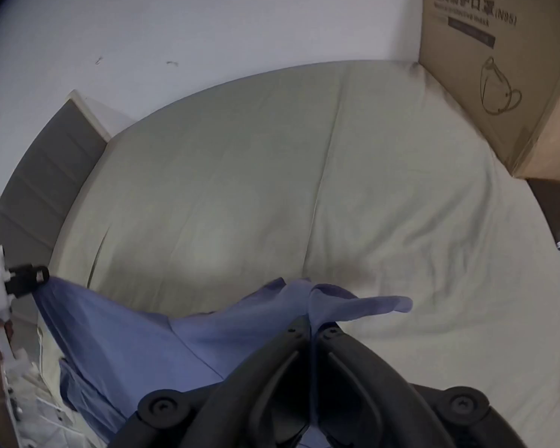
**So which is further, the surface at (239, 124) or the surface at (207, 197)? Tell me briefly.**
My answer is the surface at (239, 124).

**So which is further, the surface at (449, 300) or the surface at (373, 47)? Tell me briefly.**
My answer is the surface at (373, 47).

**So which is further, the surface at (459, 188) or the surface at (140, 193)? Tell me briefly.**
My answer is the surface at (140, 193).

**Give an estimate of the distance between the surface at (207, 197) and the surface at (140, 193). Tell me briefly.**
Close to 23.5 centimeters.

**Estimate how far the surface at (459, 188) lies from the surface at (373, 47) in the physical scene. Tell me briefly.**
That's roughly 62.1 centimeters.

